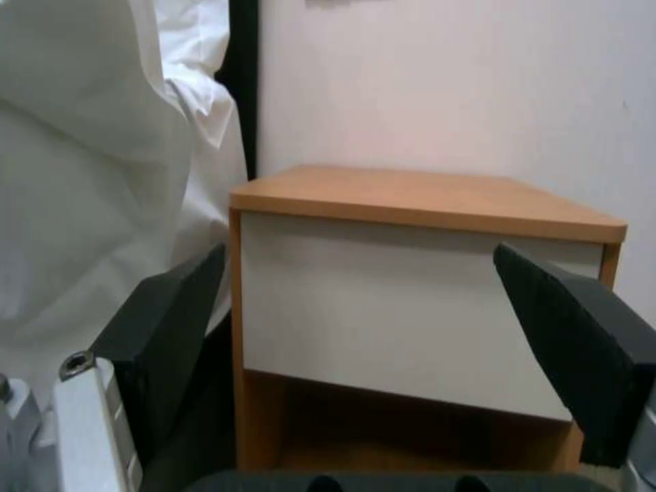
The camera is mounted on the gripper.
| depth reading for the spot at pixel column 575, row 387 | 8.4 cm |
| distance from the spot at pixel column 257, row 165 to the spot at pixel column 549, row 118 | 55.0 cm |
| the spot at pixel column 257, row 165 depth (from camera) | 69.3 cm |
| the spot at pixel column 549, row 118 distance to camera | 59.8 cm |
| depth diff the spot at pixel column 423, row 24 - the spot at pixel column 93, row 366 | 53.2 cm |
